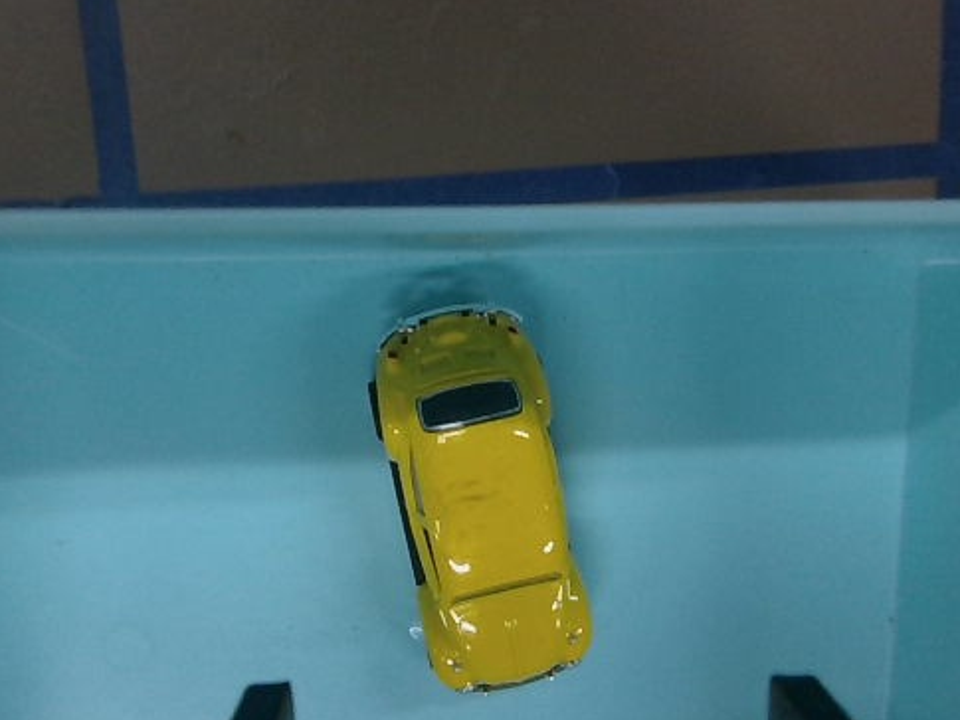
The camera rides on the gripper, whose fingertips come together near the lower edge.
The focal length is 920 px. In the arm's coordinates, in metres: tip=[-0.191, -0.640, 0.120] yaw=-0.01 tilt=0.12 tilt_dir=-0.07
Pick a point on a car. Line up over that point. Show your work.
Car: at (462, 404)
Going straight down, the gripper lands at: (479, 590)
Offset right in the picture ~ -0.003 m
Offset up in the picture ~ 0.045 m
Picture right, in the arm's axes = (cos(yaw), sin(yaw)) = (cos(-0.01), sin(-0.01)) = (1.000, -0.010)
Picture up, in the arm's axes = (-sin(yaw), cos(yaw)) = (0.010, 1.000)
Move = offset right * picture right + offset up * picture up = -0.003 * (1.000, -0.010) + 0.045 * (0.010, 1.000) = (-0.003, 0.045) m
Target = tip + move = (-0.191, -0.640) + (-0.003, 0.045) = (-0.194, -0.595) m
Distance to move = sqrt((-0.003)**2 + 0.045**2) = 0.045 m
Lined up before moving (within 0.02 m)? 0.045 >= 0.02, so no
